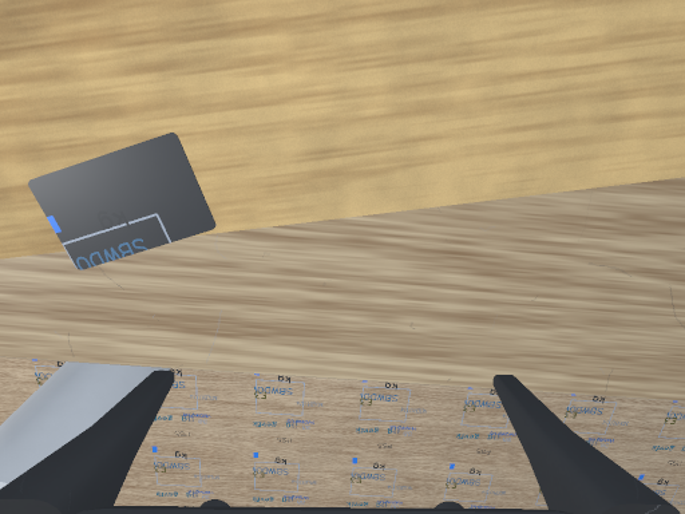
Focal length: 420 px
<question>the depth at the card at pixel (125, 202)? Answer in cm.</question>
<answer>around 22.6 centimetres</answer>
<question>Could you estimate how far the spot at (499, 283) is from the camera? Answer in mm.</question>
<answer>around 247 millimetres</answer>
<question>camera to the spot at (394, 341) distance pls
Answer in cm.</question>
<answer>around 26.0 centimetres</answer>
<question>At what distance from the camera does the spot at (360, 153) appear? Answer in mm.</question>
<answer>around 219 millimetres</answer>
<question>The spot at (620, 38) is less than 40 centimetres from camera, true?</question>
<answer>yes</answer>
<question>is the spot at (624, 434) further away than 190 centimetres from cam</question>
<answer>no</answer>
